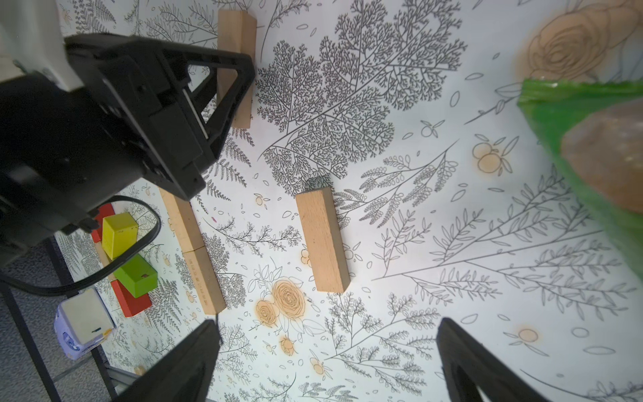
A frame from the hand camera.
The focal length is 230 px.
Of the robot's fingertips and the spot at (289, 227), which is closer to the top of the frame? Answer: The spot at (289, 227)
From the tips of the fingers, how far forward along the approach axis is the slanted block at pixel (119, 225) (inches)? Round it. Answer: 8 in
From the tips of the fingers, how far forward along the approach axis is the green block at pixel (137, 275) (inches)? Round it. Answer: 7 in
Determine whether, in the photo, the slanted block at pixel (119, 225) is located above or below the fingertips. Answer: Above
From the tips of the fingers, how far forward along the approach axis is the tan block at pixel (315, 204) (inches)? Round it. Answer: 3 in
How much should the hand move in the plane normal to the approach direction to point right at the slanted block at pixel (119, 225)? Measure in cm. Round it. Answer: 30 cm to the left / 8 cm down
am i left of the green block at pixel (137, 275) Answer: No
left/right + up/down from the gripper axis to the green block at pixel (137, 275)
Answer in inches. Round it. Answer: 11 in to the left / 6 in down
